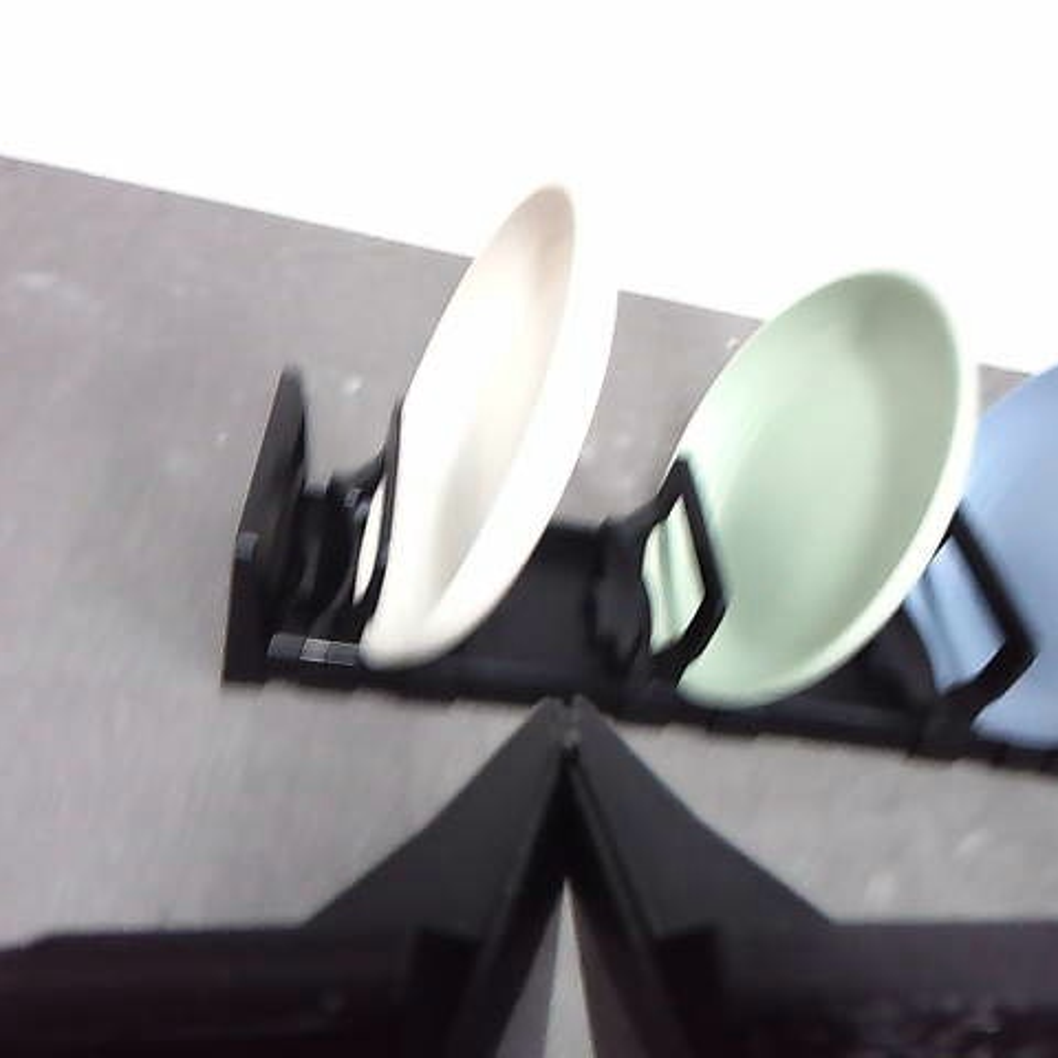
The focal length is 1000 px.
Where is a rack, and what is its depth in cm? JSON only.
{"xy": [569, 629], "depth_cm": 48.1}
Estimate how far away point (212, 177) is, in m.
0.701
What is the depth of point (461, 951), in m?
0.069
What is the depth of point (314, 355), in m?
0.600
